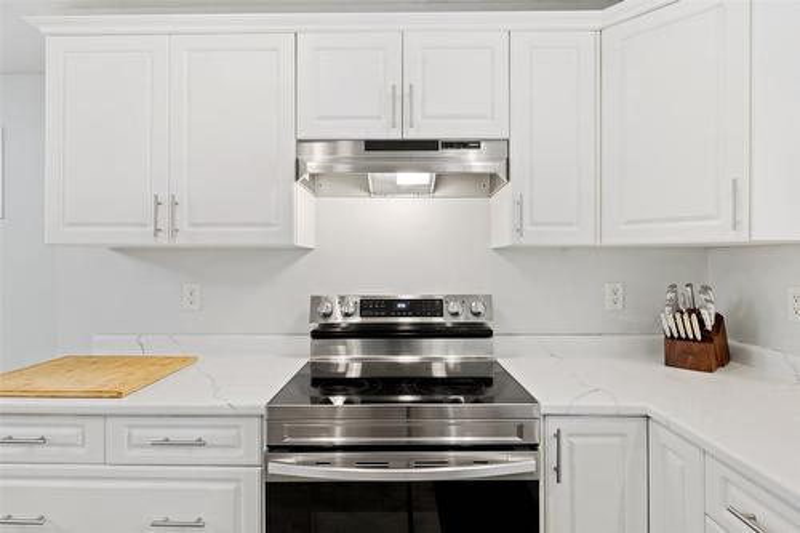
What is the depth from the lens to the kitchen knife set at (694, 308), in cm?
193.7
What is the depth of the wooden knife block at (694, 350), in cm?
191.1
